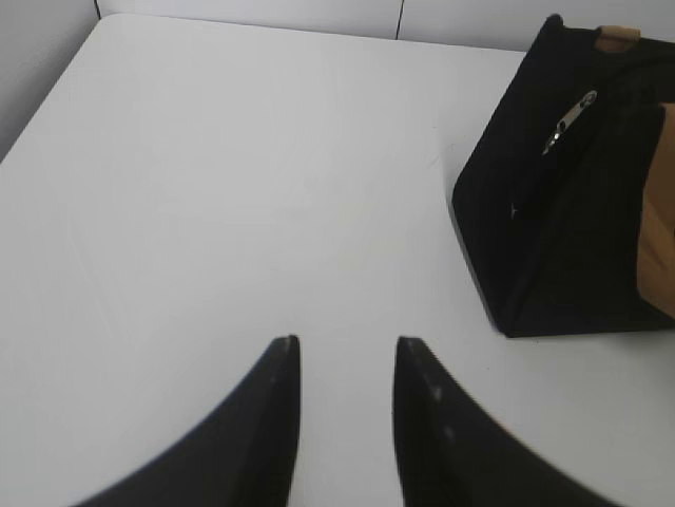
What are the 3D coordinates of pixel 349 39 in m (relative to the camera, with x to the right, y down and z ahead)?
(0.012, -0.268, 0.700)

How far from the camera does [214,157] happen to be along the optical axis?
0.506 m

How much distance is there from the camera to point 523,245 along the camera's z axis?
0.350 meters

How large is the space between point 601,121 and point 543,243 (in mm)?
86

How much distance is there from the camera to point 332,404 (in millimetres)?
349

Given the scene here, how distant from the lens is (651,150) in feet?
0.960

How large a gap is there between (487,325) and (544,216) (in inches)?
4.33

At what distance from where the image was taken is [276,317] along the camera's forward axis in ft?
1.277

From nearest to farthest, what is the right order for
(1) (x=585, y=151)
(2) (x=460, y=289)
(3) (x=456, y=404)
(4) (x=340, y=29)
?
(3) (x=456, y=404) < (1) (x=585, y=151) < (2) (x=460, y=289) < (4) (x=340, y=29)

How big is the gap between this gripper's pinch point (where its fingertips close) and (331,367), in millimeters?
254

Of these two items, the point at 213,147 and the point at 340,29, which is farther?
the point at 340,29

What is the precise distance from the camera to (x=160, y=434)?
0.323 metres

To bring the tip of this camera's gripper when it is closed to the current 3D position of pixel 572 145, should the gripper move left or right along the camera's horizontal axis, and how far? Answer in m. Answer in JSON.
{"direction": "right", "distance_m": 0.134}

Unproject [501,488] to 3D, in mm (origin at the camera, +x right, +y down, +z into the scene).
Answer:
(20, 31, 65)

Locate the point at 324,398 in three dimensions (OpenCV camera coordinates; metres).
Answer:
(-0.011, 0.108, 0.351)

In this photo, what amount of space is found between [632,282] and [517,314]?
0.259 ft

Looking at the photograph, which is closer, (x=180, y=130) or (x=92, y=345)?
(x=92, y=345)

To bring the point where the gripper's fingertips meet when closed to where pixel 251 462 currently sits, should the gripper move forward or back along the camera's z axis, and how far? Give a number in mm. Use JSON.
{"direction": "back", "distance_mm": 49}

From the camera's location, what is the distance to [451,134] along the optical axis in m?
0.573

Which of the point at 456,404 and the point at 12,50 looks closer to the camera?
the point at 456,404

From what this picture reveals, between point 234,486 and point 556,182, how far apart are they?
0.993 feet

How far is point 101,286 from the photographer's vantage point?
39.2 centimetres

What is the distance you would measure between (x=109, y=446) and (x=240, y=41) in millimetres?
515

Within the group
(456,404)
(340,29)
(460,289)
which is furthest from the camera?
(340,29)

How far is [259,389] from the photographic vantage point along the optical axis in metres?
0.092

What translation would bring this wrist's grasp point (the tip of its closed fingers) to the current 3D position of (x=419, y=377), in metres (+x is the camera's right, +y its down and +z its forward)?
(0.012, -0.007, -0.024)

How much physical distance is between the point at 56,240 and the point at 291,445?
14.91 inches
